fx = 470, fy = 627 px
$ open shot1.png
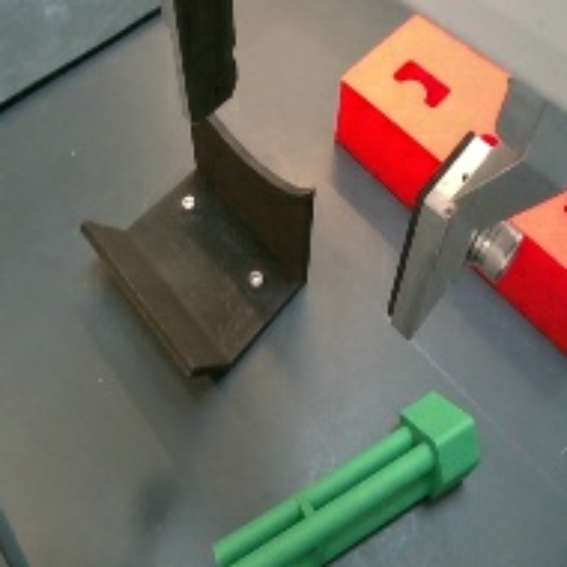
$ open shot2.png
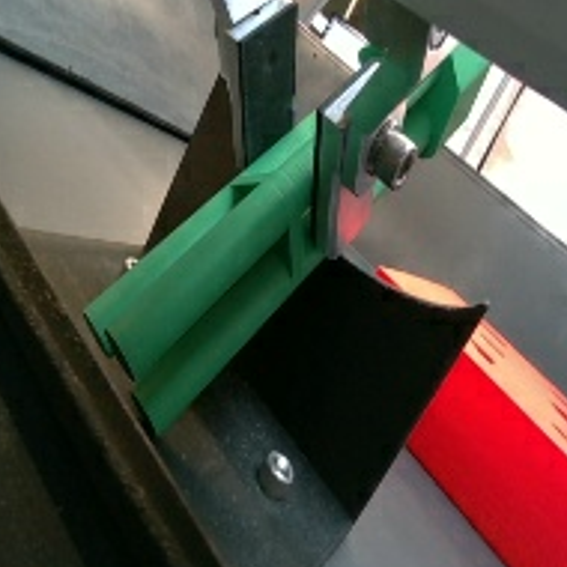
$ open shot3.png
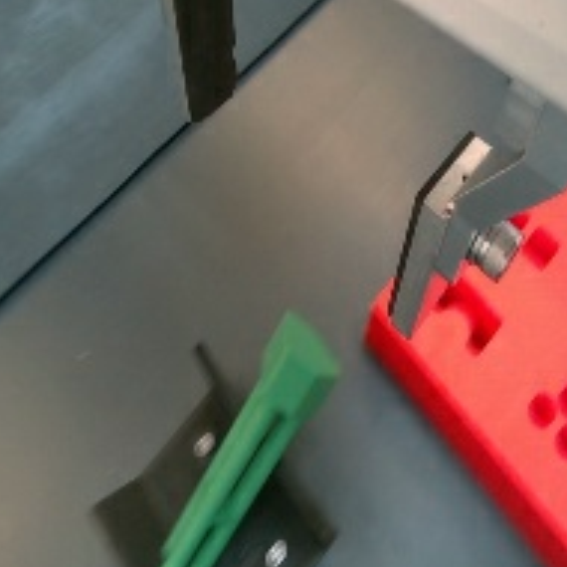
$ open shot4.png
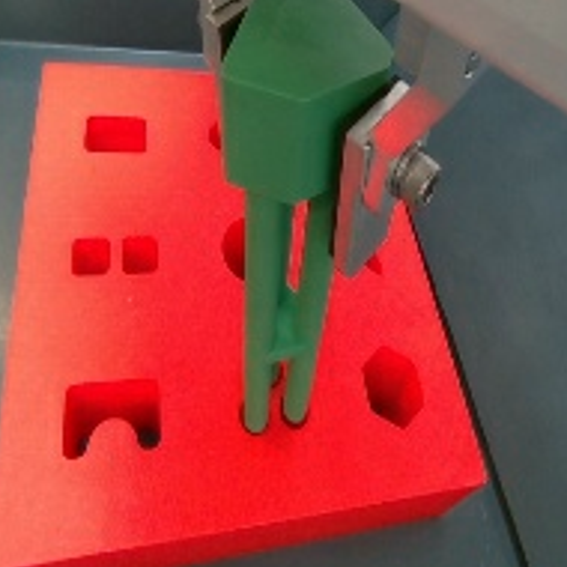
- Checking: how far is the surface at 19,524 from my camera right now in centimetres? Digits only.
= 18.4
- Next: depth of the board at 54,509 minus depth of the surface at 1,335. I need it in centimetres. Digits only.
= -7.6
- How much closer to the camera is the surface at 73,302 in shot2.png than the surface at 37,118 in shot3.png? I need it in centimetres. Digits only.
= 23.9
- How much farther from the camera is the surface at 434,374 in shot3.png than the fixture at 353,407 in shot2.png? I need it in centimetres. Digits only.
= 15.2
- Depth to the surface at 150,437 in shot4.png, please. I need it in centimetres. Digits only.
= 25.3
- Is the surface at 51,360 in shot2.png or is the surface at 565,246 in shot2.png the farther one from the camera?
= surface at 565,246 in shot2.png
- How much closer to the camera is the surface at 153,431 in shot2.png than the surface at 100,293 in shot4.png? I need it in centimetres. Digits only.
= 11.2
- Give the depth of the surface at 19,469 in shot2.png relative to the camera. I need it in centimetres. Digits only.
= 10.0
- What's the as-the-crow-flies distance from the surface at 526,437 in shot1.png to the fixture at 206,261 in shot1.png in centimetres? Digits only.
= 23.2
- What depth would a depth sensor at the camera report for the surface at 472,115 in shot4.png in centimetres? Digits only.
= 36.2
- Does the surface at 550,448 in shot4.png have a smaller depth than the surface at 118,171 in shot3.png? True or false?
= True
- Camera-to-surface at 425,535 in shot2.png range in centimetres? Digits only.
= 19.5
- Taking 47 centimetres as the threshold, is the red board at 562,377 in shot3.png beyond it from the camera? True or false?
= False
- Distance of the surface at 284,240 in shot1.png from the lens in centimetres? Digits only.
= 32.5
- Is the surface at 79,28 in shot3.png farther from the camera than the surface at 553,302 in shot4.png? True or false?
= True
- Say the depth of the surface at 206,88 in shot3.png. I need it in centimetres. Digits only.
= 15.4
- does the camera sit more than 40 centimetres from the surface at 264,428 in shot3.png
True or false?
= False
